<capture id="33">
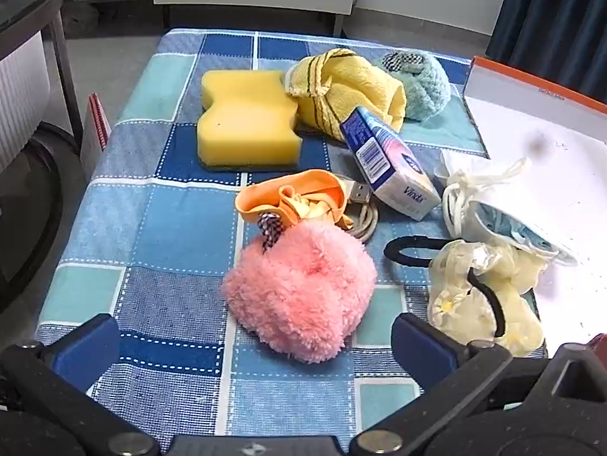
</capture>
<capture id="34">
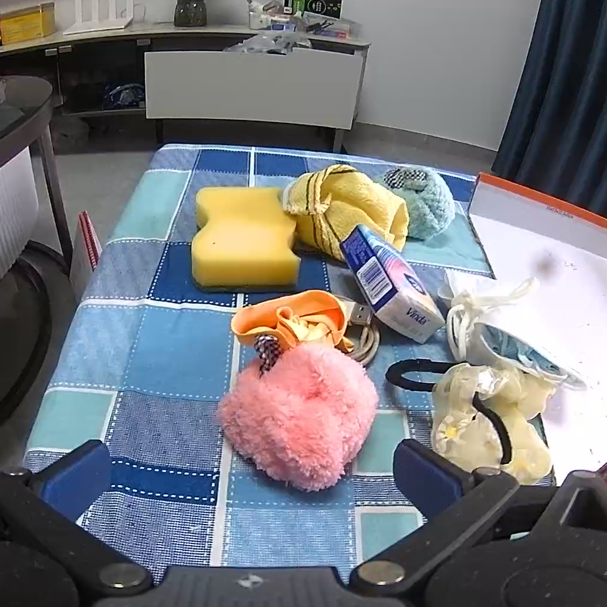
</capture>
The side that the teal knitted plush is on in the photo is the right.
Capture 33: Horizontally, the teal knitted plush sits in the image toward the right.
